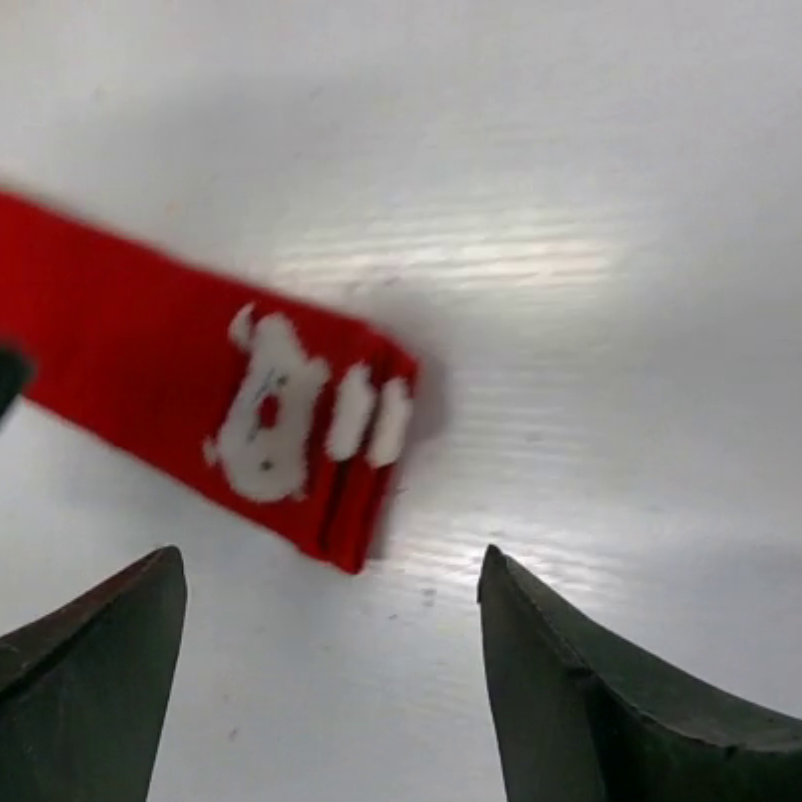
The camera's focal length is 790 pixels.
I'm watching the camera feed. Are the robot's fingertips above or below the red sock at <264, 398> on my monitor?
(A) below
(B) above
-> (A) below
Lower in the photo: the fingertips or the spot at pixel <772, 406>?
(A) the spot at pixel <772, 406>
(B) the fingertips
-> (B) the fingertips
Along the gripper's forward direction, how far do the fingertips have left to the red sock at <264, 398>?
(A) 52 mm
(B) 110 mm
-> (B) 110 mm
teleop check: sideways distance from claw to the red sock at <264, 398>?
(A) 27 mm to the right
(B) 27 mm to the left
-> (B) 27 mm to the left
